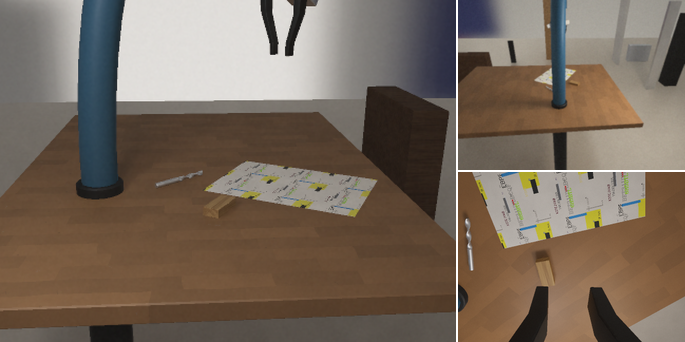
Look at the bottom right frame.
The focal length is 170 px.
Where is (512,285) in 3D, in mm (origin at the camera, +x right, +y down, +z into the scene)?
(-145, 68, 407)

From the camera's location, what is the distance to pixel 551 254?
381mm

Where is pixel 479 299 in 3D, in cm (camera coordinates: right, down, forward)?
(-23.5, 11.0, 41.9)

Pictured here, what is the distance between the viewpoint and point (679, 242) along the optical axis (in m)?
0.396

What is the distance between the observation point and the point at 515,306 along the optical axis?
0.437 metres

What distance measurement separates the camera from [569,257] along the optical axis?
388 mm

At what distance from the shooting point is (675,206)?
36.0 cm

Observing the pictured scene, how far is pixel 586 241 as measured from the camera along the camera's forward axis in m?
0.375

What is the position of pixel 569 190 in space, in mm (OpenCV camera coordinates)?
(-4, -123, 326)

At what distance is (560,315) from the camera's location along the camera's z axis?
46.3 cm

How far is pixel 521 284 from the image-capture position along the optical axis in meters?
0.409

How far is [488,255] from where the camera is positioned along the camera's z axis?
0.368 meters
